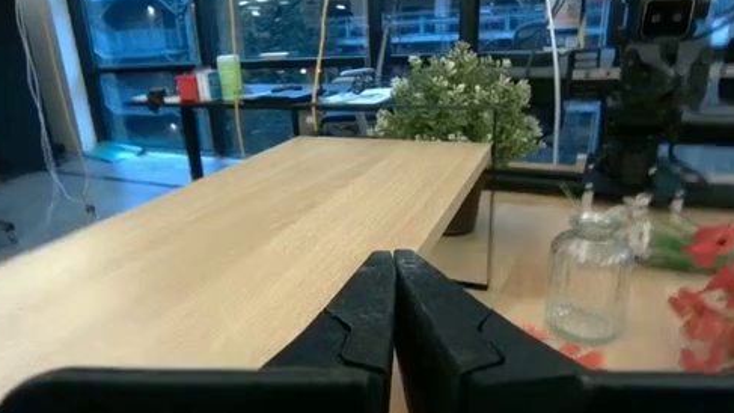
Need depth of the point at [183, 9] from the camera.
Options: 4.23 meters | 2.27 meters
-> 4.23 meters
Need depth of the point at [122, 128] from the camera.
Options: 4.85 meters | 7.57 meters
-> 4.85 meters
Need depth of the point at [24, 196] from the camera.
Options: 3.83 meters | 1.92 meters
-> 3.83 meters
